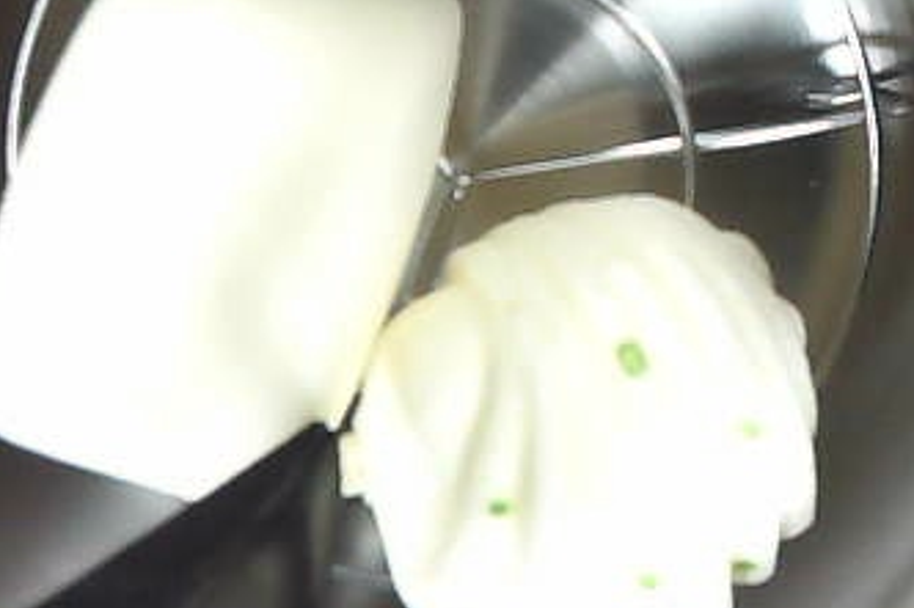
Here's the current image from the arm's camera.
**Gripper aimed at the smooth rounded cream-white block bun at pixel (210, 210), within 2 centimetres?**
no

